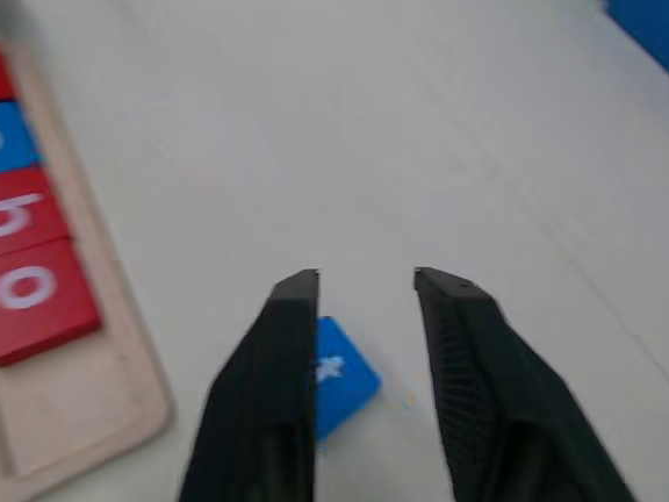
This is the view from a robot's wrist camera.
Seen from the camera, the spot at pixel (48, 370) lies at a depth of 0.127 m.
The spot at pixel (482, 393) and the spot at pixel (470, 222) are 0.154 m apart.
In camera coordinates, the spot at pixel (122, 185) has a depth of 0.165 m.
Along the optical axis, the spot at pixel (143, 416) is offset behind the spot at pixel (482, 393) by 0.063 m.
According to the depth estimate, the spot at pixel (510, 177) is 0.235 m from the camera.
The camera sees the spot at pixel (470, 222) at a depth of 0.210 m.
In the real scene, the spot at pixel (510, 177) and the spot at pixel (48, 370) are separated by 0.214 m, point to point.
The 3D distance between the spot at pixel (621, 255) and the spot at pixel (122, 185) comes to 0.233 m.
